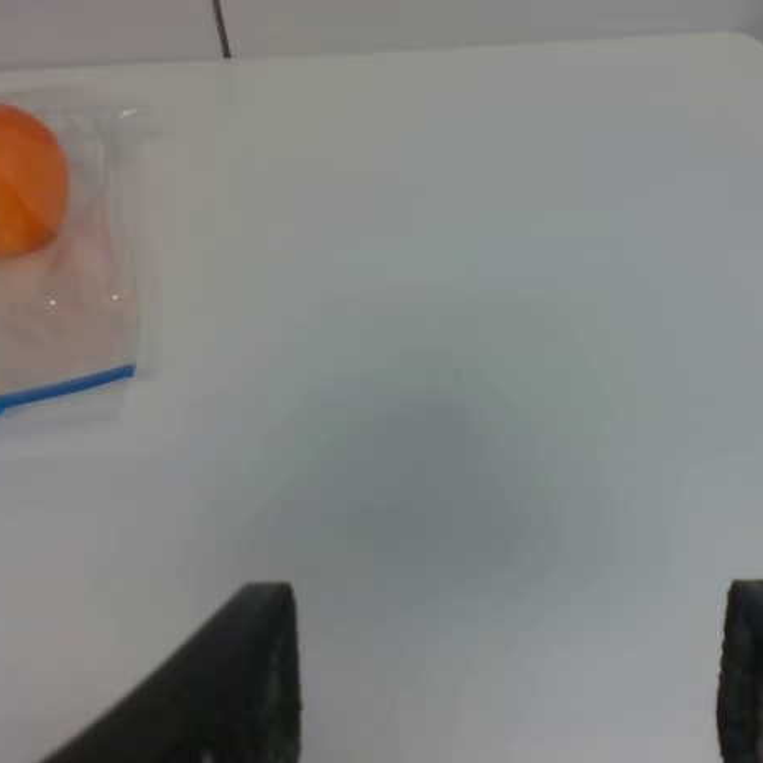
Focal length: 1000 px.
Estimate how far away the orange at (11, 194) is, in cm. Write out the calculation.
Physical size: about 7.6 cm
Edge pixels: (11, 106), (11, 255)
Size in the image = 255 - 106 = 149 px
Depth = focal length * physical size / size in the image = 1000 * 7.6 / 149 = 51.0 cm
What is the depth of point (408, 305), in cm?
50.2
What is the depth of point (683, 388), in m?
0.466
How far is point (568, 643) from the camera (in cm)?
38.2
